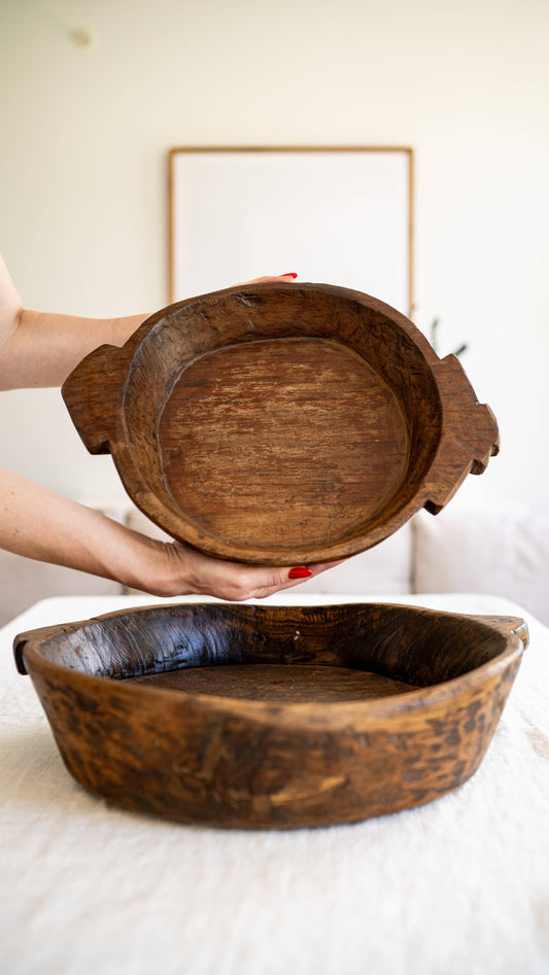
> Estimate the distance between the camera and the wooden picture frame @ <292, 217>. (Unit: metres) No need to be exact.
2.3 m
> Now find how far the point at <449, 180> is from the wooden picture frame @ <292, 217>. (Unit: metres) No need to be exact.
0.4 m
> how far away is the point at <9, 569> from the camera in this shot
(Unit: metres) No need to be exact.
2.0 m
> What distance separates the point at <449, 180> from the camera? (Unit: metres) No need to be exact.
2.3 m
